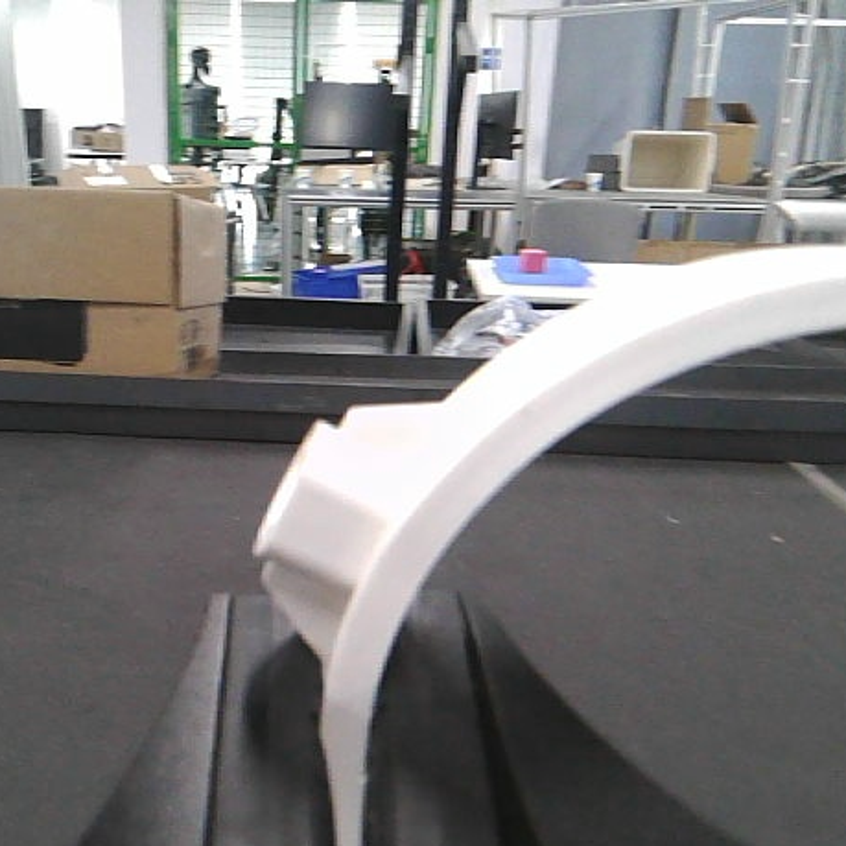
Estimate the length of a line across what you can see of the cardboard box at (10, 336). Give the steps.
Actual size: about 8.0 cm
Edges: (9, 369), (12, 301)
Size in the image = sqrt((12 - 9)^2 + (369 - 301)^2) = 68 px
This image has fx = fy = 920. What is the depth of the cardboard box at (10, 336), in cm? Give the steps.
Depth = focal length * actual size / size in the image = 920 * 8.0 / 68 = 108.2 cm
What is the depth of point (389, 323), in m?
1.628
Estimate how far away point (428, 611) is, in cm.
10.4
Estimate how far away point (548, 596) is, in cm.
75.9
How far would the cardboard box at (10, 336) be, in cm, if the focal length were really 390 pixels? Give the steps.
Depth = focal length * actual size / size in the image = 390 * 8.0 / 68 = 45.9 cm
